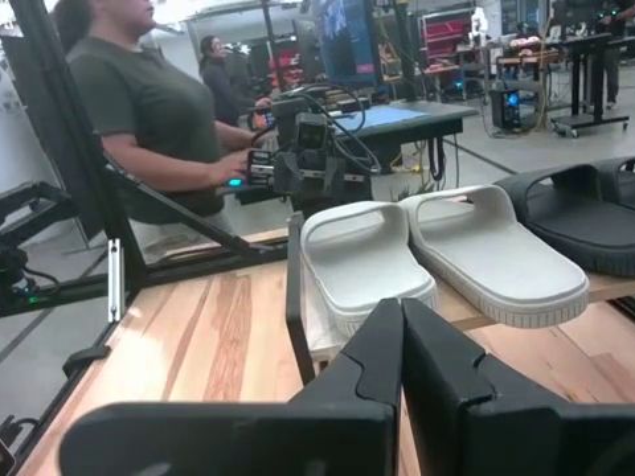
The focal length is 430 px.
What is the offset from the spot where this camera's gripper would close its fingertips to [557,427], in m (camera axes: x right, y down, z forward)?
(0.000, -0.002, -0.072)

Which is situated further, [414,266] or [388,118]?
[388,118]

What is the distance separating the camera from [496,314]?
300 mm

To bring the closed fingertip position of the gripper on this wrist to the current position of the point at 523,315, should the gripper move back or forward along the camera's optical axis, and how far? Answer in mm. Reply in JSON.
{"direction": "forward", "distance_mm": 188}

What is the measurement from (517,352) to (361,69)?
2.884 ft

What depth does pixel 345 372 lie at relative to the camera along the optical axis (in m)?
0.07

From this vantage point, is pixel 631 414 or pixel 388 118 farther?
pixel 388 118

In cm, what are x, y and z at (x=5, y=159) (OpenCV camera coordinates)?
(-257.4, -65.3, 380.3)

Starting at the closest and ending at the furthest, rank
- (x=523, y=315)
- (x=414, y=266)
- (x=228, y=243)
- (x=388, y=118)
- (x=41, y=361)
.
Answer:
(x=523, y=315) < (x=414, y=266) < (x=41, y=361) < (x=228, y=243) < (x=388, y=118)

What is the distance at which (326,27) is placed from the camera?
1.31m

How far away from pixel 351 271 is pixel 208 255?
1.883 feet

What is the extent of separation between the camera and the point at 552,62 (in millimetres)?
4343

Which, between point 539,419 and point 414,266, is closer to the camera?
point 539,419

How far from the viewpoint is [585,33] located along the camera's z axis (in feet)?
13.04

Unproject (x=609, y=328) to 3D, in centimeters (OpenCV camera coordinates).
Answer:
(34.5, 10.7, 47.5)

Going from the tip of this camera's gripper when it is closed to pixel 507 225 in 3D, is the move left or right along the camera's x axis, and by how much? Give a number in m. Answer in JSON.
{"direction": "right", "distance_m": 0.157}

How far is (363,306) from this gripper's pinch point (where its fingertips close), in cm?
20.8

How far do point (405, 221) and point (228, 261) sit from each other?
1.719 feet

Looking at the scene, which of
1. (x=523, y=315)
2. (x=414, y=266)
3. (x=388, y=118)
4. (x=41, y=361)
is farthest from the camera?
(x=388, y=118)

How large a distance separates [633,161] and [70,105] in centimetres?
79.0

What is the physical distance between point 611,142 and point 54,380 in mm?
4360

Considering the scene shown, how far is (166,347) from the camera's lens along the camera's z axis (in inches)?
25.20

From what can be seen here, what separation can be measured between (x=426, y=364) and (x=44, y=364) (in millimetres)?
753

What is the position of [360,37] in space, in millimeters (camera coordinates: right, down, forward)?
(109, -499, 1065)

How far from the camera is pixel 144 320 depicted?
0.73m

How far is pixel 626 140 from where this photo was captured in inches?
139.95

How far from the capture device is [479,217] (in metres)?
0.40
